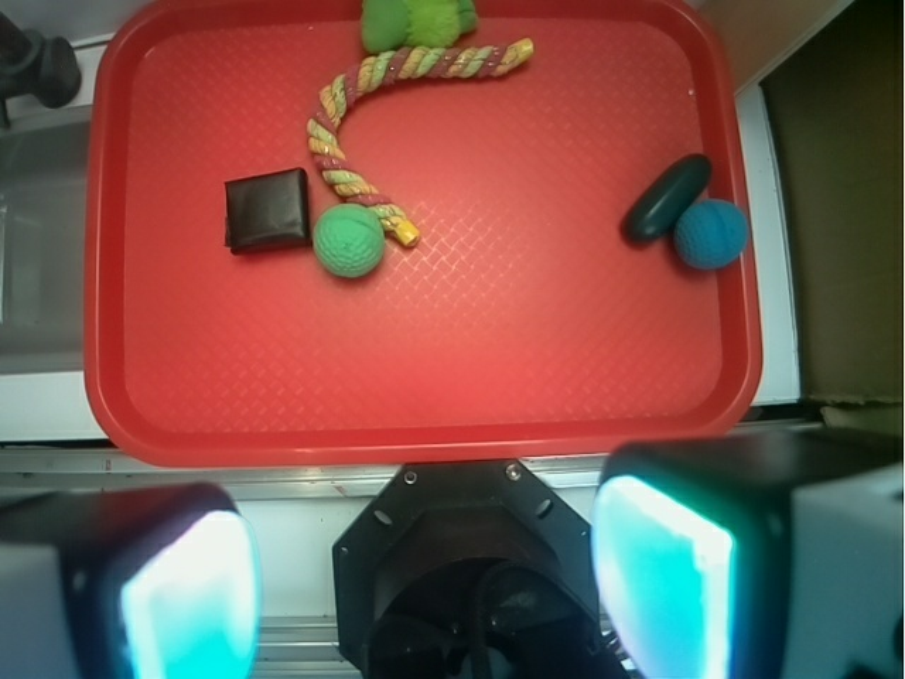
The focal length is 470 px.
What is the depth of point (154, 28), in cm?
28.2
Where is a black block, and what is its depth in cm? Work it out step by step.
Location: (267, 210)
Edges: (226, 215), (308, 207)
Size in pixels = √((308 - 226)² + (215 - 207)²) = 82 px
Real size ≈ 4.8 cm
Distance = focal length × real size / size in pixels = 470 × 4.8 / 82 = 27.5 cm
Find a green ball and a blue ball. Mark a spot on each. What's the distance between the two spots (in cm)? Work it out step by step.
Green ball: pixel (349, 241), depth ≈ 25.4 cm
Blue ball: pixel (709, 235), depth ≈ 26.6 cm
Offset in the image plane ≈ 20.8 cm
Depth offset = 26.6 - 25.4 = 1.2 cm
Straight-line distance = √(offset in the image plane² + depth offset²) = √(20.8² + 1.2²) = 20.8 cm
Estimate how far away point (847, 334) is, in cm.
26.9
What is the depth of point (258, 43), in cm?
29.1
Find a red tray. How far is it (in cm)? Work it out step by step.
Location: (424, 410)
Edges: (423, 81), (423, 460)
Size in pixels = 460 - 81 = 379 px
Real size ≈ 23.7 cm
Distance = focal length × real size / size in pixels = 470 × 23.7 / 379 = 29.4 cm
